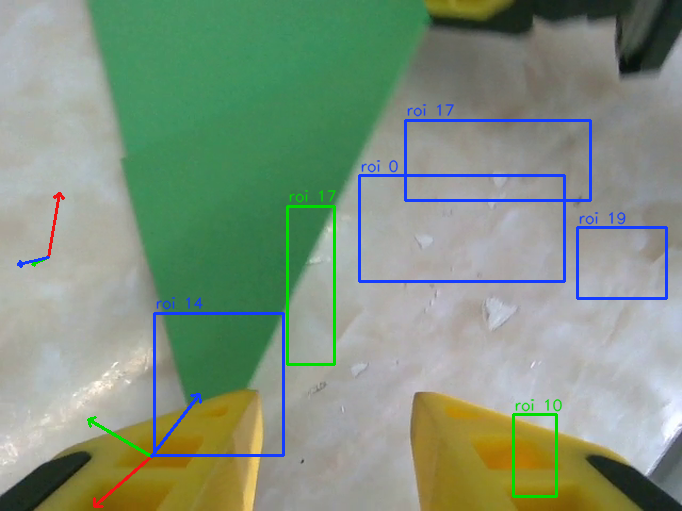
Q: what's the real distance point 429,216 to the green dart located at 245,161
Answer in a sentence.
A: They're about 2.9 in apart.
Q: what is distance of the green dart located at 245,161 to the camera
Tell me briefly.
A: 5.7 in from the camera.
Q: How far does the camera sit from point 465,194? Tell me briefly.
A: About 6.8 in.
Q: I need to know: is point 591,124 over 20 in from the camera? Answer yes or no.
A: no
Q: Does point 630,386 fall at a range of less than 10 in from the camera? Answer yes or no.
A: yes
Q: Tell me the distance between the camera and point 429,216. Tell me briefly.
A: About 6.6 in from the camera.
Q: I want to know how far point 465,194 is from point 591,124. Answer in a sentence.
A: It comes to 3.4 in.
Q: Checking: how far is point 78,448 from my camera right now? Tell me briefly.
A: Looks like 2.6 in.
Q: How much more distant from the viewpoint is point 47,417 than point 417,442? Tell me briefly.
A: About 1.1 in further away.
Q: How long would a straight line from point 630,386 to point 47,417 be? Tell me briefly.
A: Around 8.9 in.
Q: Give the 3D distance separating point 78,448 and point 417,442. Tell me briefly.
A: Approximately 2.5 in.
